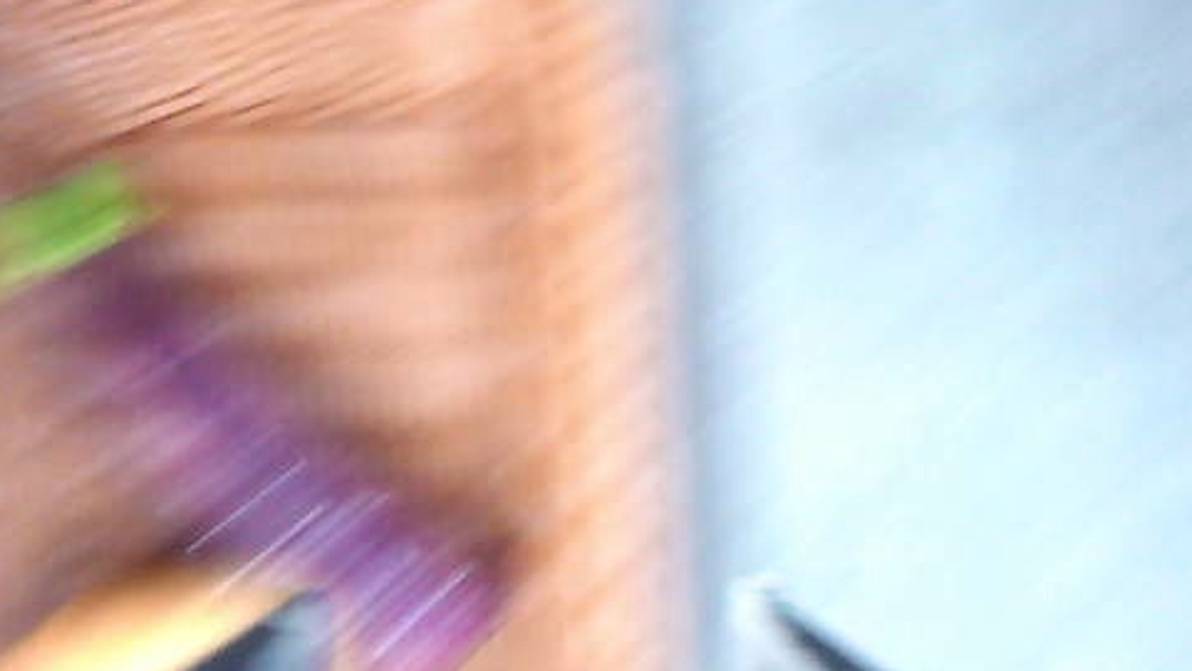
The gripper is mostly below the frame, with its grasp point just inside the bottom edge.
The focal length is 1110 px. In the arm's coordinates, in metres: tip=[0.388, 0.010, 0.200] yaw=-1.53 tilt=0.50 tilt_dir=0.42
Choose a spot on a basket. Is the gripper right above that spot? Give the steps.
Basket: pixel (553, 256)
Going straight down, the gripper lands at: (676, 569)
Offset right in the picture ≈ -0.032 m
Offset up in the picture ≈ 0.084 m
Picture right, in the arm's axes = (cos(yaw), sin(yaw)) = (cos(-1.53), sin(-1.53)) = (0.041, -0.999)
Picture up, in the arm's axes = (-sin(yaw), cos(yaw)) = (0.999, 0.041)
Move = offset right × picture right + offset up × picture up = -0.032 × (0.041, -0.999) + 0.084 × (0.999, 0.041) = (0.083, 0.035) m
Goal = tip + move = (0.388, 0.010) + (0.083, 0.035) = (0.471, 0.045) m
Distance to move = √(0.083² + 0.035²) = 0.090 m
Lined up (within 0.02 m)? 0.090 ≥ 0.02, so no
